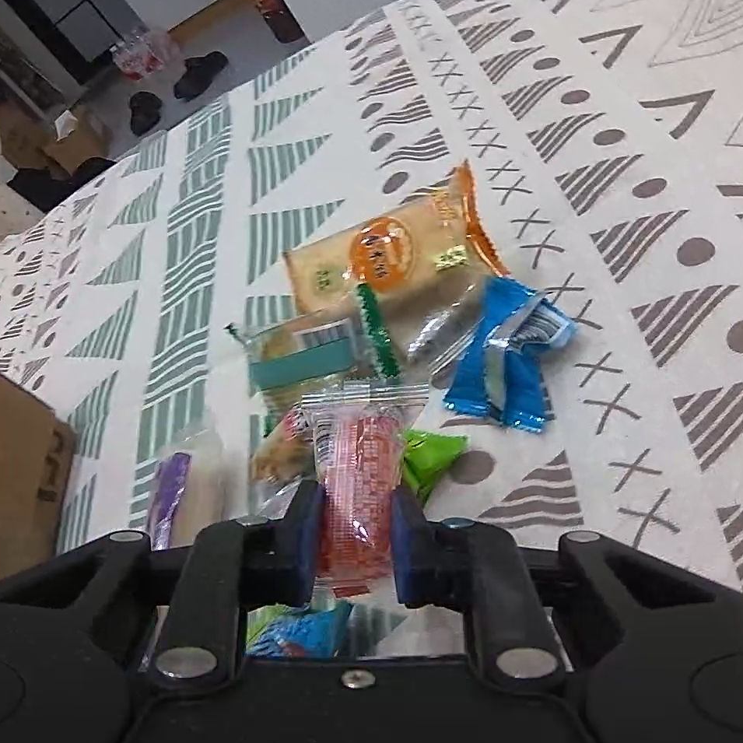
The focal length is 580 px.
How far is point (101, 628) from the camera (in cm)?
6.5
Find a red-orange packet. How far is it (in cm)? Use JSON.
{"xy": [362, 473], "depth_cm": 13.7}
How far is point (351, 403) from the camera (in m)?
0.15
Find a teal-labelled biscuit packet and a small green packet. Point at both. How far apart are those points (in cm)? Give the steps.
Teal-labelled biscuit packet: at (310, 357), depth ≈ 23.8 cm
Small green packet: at (430, 459), depth ≈ 22.0 cm
Gap across the image ≈ 6.1 cm
Depth gap = 23.8 − 22.0 = 1.8 cm
Straight-line distance = √(gap across the image² + depth gap²) = √(6.1² + 1.8²) = 6.4 cm
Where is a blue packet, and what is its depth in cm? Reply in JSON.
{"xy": [505, 366], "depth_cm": 21.5}
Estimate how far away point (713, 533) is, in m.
0.16
